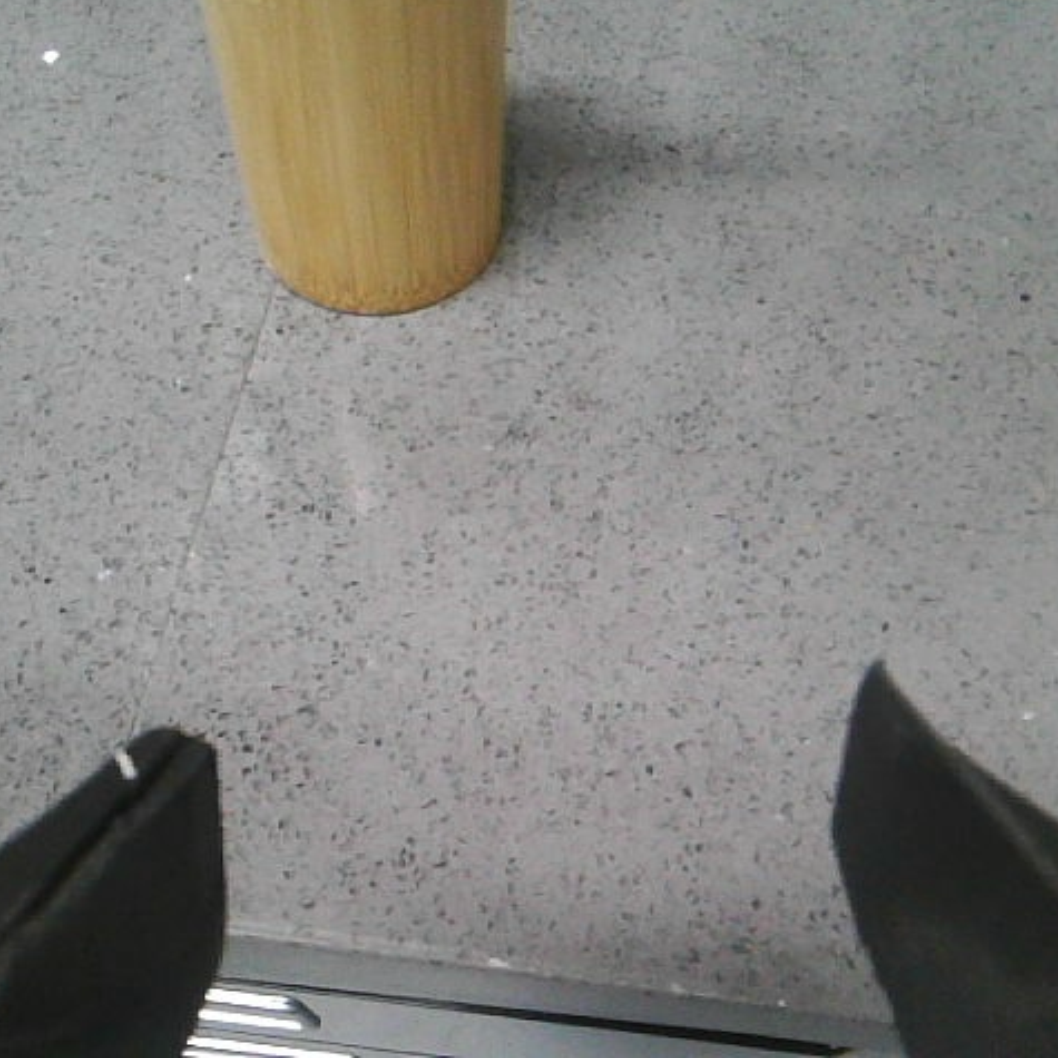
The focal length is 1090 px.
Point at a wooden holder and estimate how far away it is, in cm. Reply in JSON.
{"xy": [361, 94], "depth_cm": 27.5}
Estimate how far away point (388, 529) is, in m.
0.304
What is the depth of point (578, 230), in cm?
36.6
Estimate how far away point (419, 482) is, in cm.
31.2
